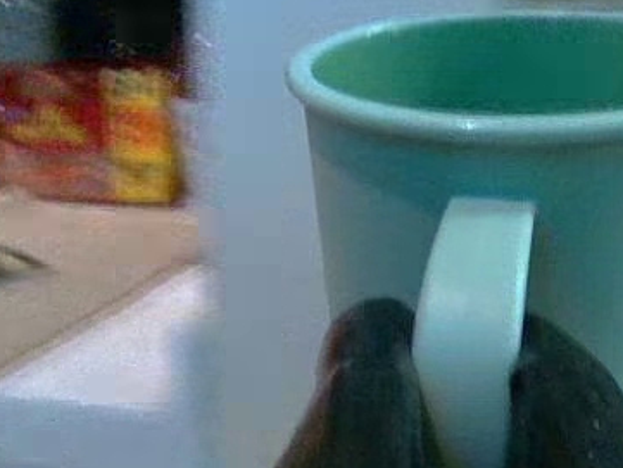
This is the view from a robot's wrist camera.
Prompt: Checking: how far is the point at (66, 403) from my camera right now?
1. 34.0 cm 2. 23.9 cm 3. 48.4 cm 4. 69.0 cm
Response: 1. 34.0 cm

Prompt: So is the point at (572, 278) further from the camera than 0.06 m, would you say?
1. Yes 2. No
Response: 1. Yes

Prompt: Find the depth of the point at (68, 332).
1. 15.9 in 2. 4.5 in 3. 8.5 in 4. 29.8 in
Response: 1. 15.9 in

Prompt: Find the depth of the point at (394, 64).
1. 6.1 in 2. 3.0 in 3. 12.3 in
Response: 1. 6.1 in

